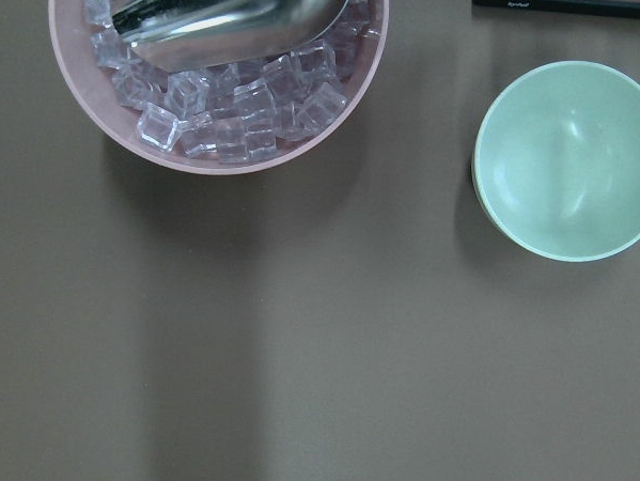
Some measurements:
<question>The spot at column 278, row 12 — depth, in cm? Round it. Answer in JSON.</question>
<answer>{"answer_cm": 29}</answer>
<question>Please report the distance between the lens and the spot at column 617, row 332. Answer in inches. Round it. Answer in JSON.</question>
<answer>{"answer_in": 15}</answer>
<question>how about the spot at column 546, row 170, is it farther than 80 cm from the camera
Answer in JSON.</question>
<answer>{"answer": false}</answer>
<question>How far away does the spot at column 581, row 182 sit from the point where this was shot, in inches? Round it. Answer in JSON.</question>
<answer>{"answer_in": 15}</answer>
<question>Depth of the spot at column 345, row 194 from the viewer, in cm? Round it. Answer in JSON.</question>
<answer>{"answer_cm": 39}</answer>
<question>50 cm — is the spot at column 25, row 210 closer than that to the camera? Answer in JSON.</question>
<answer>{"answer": true}</answer>
